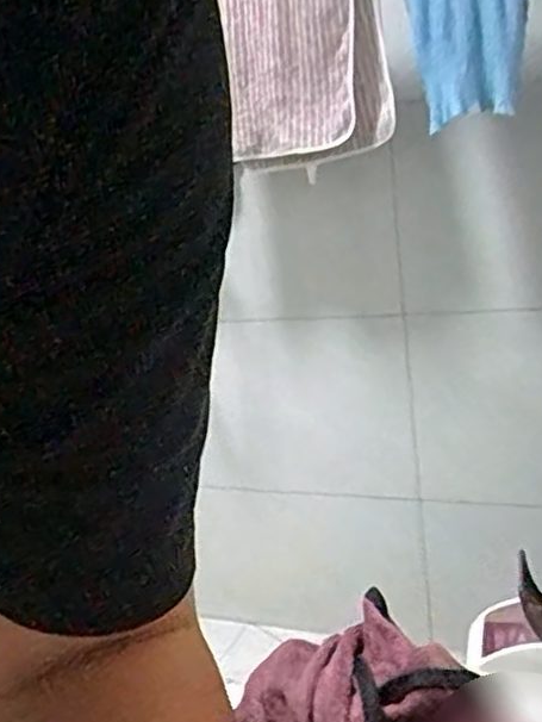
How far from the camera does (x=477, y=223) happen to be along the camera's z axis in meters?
1.455

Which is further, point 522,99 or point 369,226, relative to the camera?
point 369,226

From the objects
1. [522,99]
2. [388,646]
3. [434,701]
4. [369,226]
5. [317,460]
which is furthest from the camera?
[317,460]

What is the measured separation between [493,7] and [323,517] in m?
1.020

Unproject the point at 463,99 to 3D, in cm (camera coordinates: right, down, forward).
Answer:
(28.8, -38.9, 121.5)

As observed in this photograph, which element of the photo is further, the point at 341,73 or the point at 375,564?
the point at 375,564

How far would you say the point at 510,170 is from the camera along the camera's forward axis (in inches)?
53.81

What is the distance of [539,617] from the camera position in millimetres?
1231

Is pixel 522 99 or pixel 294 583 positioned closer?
pixel 522 99

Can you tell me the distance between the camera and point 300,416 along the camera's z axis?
5.676 ft

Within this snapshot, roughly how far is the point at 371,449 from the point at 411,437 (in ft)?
0.303

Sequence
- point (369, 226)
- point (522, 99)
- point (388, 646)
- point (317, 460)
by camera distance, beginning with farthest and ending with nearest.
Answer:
point (317, 460), point (369, 226), point (522, 99), point (388, 646)

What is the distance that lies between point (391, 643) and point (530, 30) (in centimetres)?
104.0

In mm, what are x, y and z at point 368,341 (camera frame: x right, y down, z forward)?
(200, -39, 1649)

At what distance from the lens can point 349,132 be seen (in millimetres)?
1314

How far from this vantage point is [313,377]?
1714mm

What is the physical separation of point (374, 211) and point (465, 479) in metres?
0.558

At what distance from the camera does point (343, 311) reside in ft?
5.445

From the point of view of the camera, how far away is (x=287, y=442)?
174.4 centimetres

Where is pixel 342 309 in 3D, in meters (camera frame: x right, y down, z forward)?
(0.147, -0.105, 1.659)

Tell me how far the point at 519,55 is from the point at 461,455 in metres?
0.752

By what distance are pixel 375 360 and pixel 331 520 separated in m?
0.356

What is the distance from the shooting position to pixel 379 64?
4.203ft
